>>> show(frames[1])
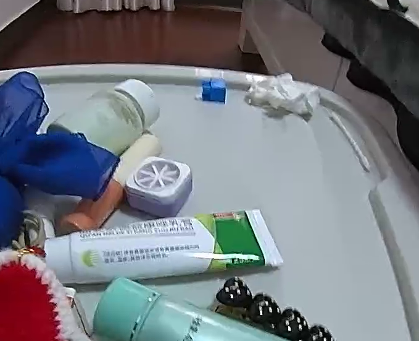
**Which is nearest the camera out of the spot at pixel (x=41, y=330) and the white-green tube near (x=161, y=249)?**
the spot at pixel (x=41, y=330)

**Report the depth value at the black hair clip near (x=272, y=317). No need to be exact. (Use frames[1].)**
15 centimetres

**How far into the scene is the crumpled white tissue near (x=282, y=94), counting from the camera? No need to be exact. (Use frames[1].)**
30 centimetres

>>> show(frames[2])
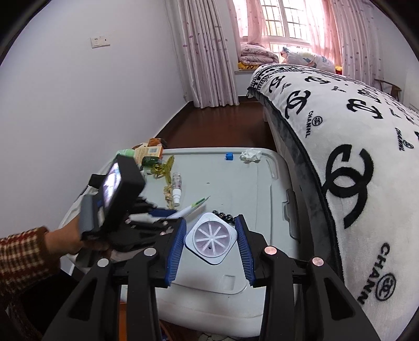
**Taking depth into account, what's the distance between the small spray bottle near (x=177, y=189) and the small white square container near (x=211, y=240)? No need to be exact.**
28 centimetres

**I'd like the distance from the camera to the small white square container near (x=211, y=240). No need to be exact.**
10 centimetres

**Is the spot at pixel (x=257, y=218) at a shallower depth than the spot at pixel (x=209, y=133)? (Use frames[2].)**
yep

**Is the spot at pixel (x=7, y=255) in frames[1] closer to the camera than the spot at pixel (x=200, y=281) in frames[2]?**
yep

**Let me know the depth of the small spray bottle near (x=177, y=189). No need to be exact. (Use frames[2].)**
37 centimetres

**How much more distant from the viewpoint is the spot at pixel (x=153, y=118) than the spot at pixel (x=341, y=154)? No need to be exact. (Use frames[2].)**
110 centimetres

